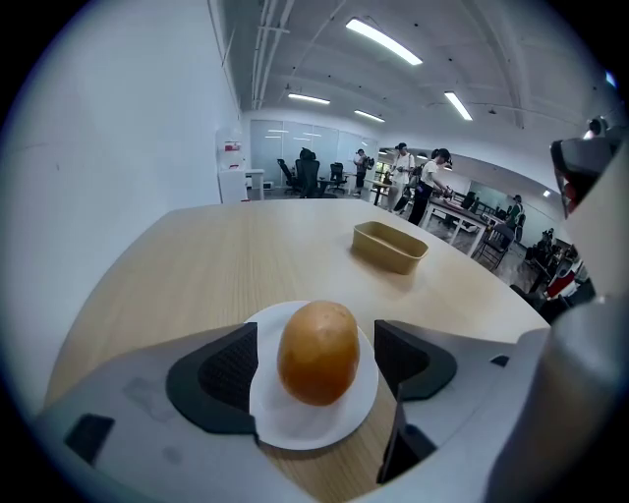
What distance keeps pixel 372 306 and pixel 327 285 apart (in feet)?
0.249

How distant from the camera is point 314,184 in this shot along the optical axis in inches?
80.02

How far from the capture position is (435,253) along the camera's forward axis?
357 millimetres

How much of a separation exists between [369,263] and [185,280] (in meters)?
0.340

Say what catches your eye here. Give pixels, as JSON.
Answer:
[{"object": "small white plate", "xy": [296, 425]}, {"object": "tan oblong tray", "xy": [390, 247]}]

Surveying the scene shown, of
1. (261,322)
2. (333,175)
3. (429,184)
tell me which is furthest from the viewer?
(333,175)

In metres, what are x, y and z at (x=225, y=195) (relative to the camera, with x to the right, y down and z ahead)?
(-0.993, -0.621, 1.425)

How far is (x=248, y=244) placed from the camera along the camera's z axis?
315 mm

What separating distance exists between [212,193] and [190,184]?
1.724 feet

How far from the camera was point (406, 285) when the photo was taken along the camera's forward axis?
0.244m

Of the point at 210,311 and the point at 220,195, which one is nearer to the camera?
the point at 210,311

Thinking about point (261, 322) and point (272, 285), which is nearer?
point (261, 322)

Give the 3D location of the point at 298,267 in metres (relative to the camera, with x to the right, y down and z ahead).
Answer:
(-0.032, 0.029, 0.263)

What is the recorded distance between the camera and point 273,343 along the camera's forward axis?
0.142m

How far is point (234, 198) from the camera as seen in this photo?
1.492m

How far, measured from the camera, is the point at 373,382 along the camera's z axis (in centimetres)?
10.7

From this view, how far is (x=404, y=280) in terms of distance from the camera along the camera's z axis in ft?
0.839

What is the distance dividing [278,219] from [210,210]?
30.2 centimetres
